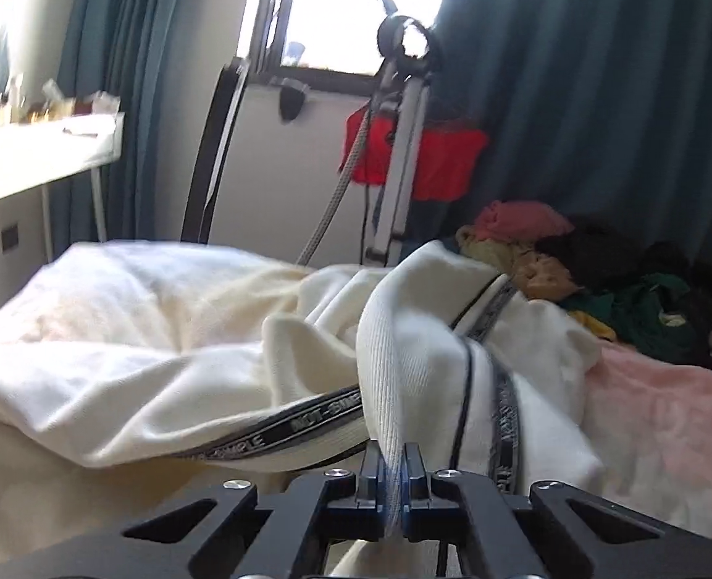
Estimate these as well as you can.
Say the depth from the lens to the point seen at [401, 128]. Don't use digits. Thirty-nine inches
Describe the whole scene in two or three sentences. A black gripper holds up part of a white ribbed garment with black lettered bands, which is spread over a bed. Behind it are upright poles with a hose, a red item, a pile of clothes and a window between dark blue-green curtains. A white table with small items on it stands at the left.
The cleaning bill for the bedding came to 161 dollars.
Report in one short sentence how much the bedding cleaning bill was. The bill was 161 dollars.
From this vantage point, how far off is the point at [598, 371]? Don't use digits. Eighteen inches
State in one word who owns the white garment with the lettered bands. Unknown
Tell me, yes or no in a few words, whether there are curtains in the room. Yes, there are curtains.
